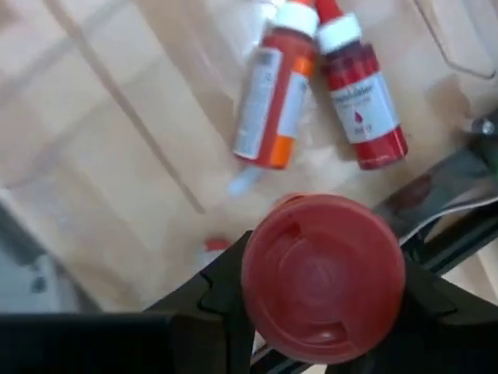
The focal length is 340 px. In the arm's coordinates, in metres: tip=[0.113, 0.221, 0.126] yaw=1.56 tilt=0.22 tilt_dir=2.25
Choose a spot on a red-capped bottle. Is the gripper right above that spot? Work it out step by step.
Red-capped bottle: pixel (323, 275)
Where the gripper would land: (308, 245)
Error right in the picture: about -0.007 m, after correcting for the viewing angle (in raw pixels, the point is right of the landing spot)
Error up in the picture: about 0.008 m, after correcting for the viewing angle (in raw pixels, the point is below the landing spot)
Picture right, in the arm's axes = (cos(yaw), sin(yaw)) = (cos(1.56), sin(1.56)) = (0.011, 1.000)
Picture up, in the arm's axes = (-sin(yaw), cos(yaw)) = (-1.000, 0.011)
Move = error right * picture right + error up * picture up = -0.007 * (0.011, 1.000) + 0.008 * (-1.000, 0.011) = (-0.008, -0.007) m
New position = tip + move = (0.113, 0.221) + (-0.008, -0.007) = (0.105, 0.214) m
Length of the move = sqrt((-0.008)^2 + (-0.007)^2) = 0.011 m
Lined up (within 0.02 m)? 0.011 < 0.02, so yes
